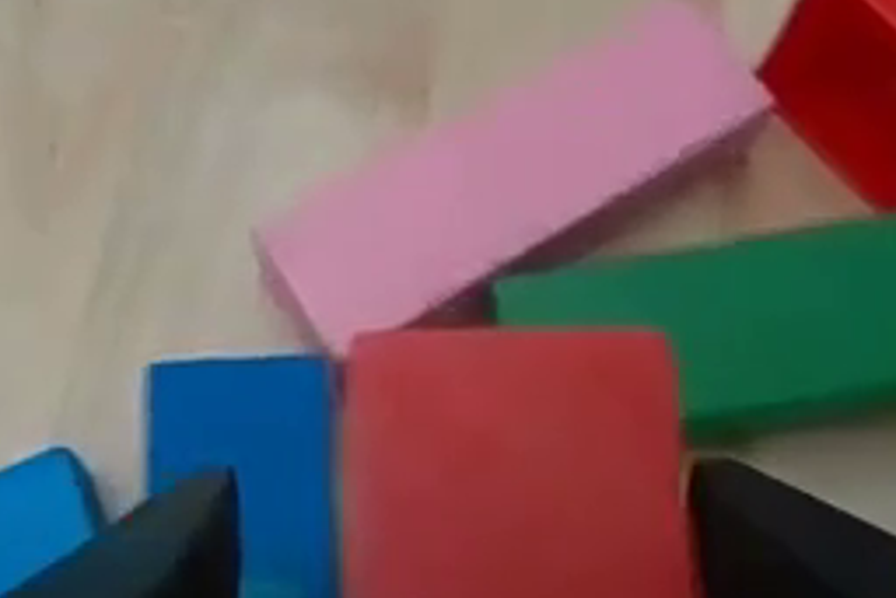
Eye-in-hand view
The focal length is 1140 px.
(1) If the red cube @ (516, 494) is towed to the left on screen, is it being pulled toward the green bar @ (799, 319)?
Solution: No.
(2) Rotate the picture 270 degrees clockwise. Does the red cube @ (516, 494) end up below or above the green bar @ (799, 319)?
Solution: Below.
